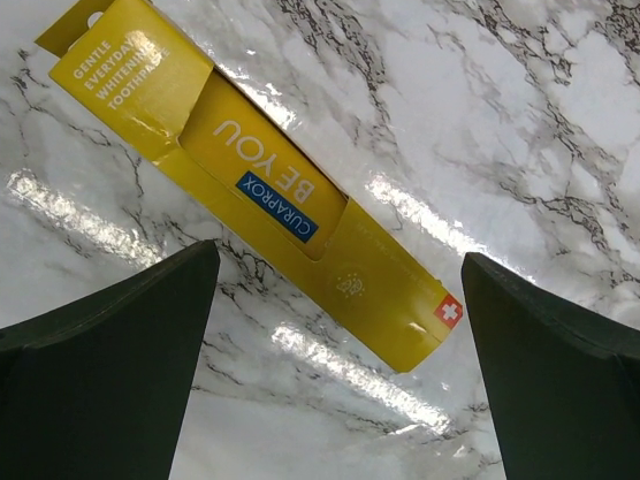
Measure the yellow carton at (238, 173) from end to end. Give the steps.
Actual size ≈ 16.6 cm
Opposite edges: (71, 8), (424, 357)
Size in pixels = √((424 − 71)² + (357 − 8)²) = 496 px
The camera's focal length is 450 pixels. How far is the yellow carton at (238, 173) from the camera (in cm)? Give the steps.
Distance = focal length × actual size ÷ size in pixels = 450 × 16.6 ÷ 496 = 15.1 cm
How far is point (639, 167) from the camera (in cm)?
22.1
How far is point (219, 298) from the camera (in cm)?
18.5
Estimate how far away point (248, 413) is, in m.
0.19
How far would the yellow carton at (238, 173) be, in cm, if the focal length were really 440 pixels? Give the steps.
Distance = focal length × actual size ÷ size in pixels = 440 × 16.6 ÷ 496 = 14.7 cm
